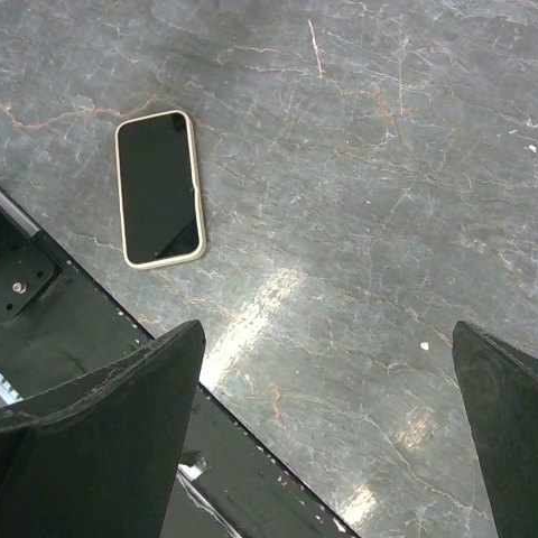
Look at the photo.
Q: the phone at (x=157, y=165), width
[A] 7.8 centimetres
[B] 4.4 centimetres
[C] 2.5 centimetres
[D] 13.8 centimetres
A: [A]
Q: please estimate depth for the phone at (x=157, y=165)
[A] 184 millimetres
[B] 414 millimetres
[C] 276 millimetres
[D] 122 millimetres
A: [B]
